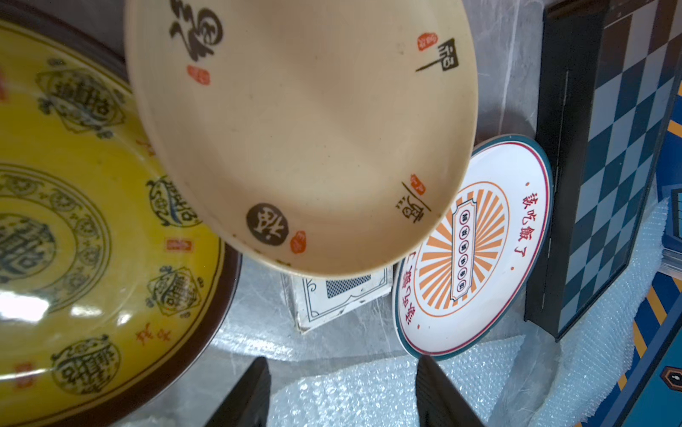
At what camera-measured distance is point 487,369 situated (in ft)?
1.12

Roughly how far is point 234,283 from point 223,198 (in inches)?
1.66

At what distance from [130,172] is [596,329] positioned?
0.62m

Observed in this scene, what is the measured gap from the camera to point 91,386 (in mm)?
123

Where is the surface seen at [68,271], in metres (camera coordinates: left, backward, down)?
(0.103, -0.110, 0.020)

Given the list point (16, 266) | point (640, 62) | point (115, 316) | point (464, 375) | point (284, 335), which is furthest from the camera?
point (464, 375)

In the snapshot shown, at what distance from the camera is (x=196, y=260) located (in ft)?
0.42

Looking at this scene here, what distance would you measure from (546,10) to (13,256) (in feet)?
1.02

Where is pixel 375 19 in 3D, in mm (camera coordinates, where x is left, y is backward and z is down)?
(-16, -134, -85)

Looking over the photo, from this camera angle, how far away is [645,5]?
18.7 cm

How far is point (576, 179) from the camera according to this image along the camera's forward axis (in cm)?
22.6

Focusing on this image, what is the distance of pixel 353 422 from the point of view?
24.1 centimetres

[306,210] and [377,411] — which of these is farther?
[377,411]

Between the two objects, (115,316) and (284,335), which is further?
(284,335)

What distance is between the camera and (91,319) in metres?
0.12

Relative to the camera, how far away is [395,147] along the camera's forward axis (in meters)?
0.15

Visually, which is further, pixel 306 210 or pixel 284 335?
pixel 284 335

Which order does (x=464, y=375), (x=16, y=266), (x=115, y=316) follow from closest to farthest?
(x=16, y=266), (x=115, y=316), (x=464, y=375)

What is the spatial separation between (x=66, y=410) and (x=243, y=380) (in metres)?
0.10

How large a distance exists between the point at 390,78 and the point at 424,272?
0.13 meters

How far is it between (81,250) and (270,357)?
10.9 cm

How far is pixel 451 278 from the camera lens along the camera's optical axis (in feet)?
0.78

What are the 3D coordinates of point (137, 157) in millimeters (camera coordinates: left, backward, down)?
(75, -107, -19)
